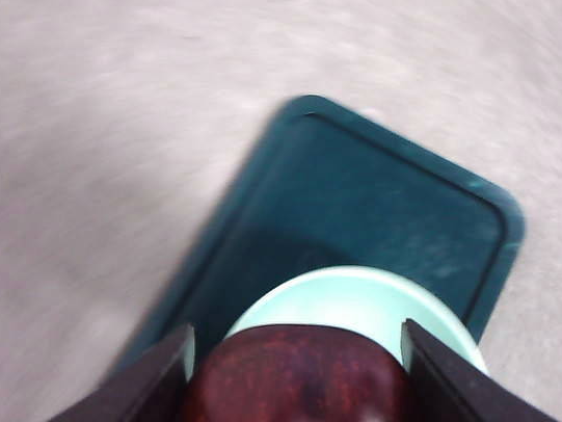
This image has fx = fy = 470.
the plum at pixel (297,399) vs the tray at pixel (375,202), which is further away tray
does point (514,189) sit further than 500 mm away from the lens No
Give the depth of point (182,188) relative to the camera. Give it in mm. 283
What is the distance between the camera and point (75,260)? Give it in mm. 271
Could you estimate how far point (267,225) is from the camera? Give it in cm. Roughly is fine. 28
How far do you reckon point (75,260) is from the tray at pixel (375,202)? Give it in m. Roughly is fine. 0.18
